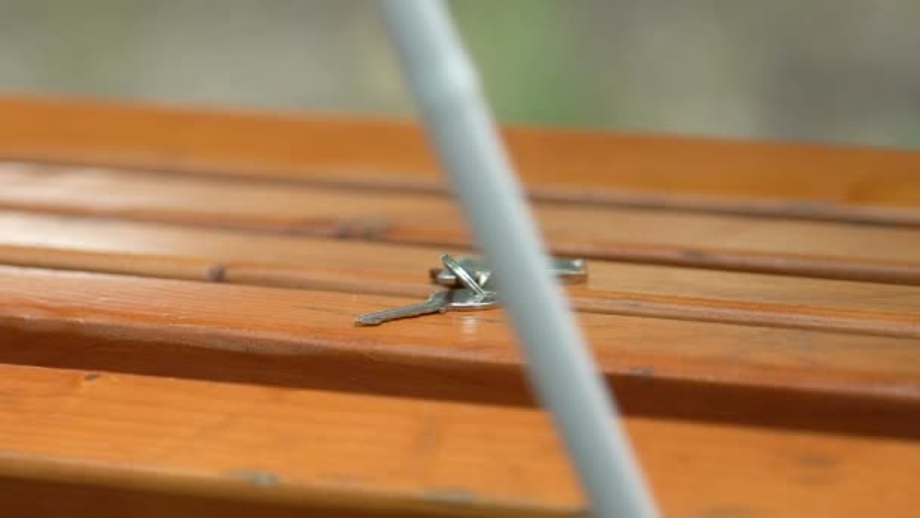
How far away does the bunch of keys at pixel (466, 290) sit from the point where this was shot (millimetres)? I'd estimate 671 mm.
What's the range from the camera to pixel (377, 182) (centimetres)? Roughly 89.7 cm.
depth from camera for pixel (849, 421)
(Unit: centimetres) The depth is 58.2 cm.
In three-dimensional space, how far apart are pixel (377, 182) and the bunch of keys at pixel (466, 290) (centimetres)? Approximately 23.5 cm.
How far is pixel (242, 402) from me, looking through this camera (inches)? That's 23.5 in.
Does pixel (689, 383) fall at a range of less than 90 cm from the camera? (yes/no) yes
